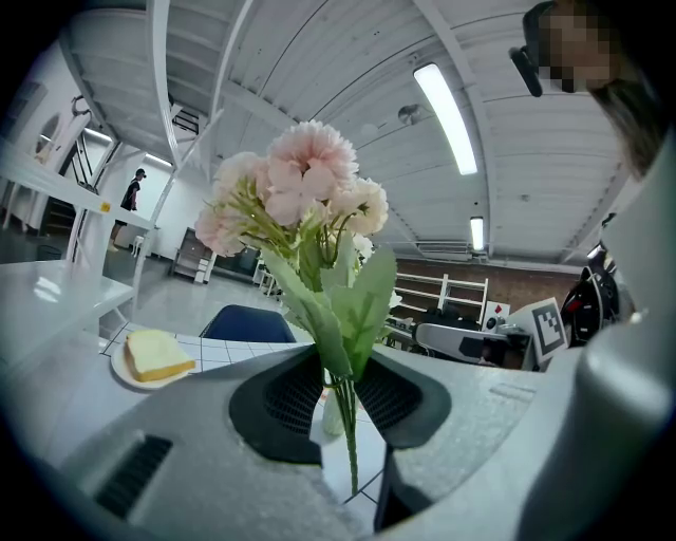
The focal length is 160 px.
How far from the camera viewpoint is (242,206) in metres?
0.099

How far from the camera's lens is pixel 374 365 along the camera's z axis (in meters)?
0.080

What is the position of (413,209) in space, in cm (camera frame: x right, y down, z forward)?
(156.5, -117.0, 302.7)

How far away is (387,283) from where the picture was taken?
0.278ft

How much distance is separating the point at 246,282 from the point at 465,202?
19.973ft

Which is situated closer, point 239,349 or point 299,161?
point 299,161

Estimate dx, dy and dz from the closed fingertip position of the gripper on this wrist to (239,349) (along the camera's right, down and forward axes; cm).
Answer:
(-29.0, 18.5, 27.3)

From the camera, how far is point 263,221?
0.102 m

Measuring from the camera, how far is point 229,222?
0.102m

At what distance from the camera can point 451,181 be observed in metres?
1.940

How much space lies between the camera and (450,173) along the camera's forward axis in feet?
5.980

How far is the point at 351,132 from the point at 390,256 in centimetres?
242.3

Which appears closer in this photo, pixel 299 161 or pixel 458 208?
pixel 299 161

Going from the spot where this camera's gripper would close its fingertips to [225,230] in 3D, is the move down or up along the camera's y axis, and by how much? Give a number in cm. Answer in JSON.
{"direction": "up", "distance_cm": 8.0}

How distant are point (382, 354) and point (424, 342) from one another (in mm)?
104

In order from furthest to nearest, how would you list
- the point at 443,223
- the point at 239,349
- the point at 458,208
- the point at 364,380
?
1. the point at 443,223
2. the point at 458,208
3. the point at 239,349
4. the point at 364,380

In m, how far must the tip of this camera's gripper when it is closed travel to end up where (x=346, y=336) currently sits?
0.026

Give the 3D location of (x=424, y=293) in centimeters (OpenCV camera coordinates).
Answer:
(227.3, 71.9, 388.4)

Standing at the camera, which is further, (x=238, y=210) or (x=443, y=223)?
(x=443, y=223)

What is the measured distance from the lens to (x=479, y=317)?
10.071 feet

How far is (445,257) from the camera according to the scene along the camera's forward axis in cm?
401.4

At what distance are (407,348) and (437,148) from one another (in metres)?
2.527

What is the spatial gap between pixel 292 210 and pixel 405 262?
16.282ft

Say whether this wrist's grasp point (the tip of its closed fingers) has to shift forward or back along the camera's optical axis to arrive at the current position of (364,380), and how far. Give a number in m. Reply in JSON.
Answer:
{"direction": "back", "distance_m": 0.022}

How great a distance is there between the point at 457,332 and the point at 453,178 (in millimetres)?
2711

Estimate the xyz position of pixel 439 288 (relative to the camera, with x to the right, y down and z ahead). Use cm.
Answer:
(268.7, 60.6, 377.0)

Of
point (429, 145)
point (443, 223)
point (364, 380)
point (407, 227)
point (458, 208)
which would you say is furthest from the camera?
point (407, 227)
